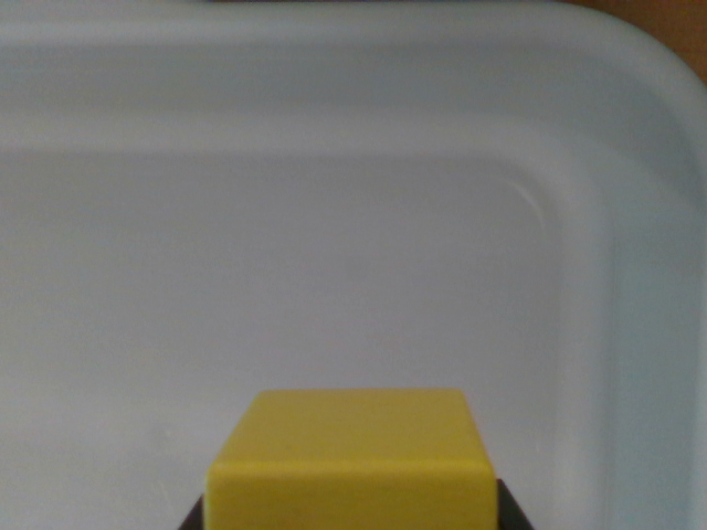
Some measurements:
Estimate how far from the lens pixel <74, 378> is. In cm, please. No need to be exact. Spell it out. forty-two centimetres
What's the depth to pixel <474, 138> in cm? No need to be exact. Spell it out. thirty-nine centimetres
Depth estimate for pixel <471, 407>, please. In cm, please. No need to be exact. Spell it out. forty centimetres
Tell me how far into the scene pixel <674, 466> sits, measured from the camera. In cm, please. No need to be exact. Spell it out. thirty-eight centimetres
What's the camera's distance to pixel <454, 31> in cm? No need to be exact. Spell it out. thirty-eight centimetres
Judge whether pixel <261, 235> lies more than 20 centimetres away from the camera. yep
distance camera pixel <529, 33>
In cm, please. No need to be exact. Spell it out. thirty-seven centimetres
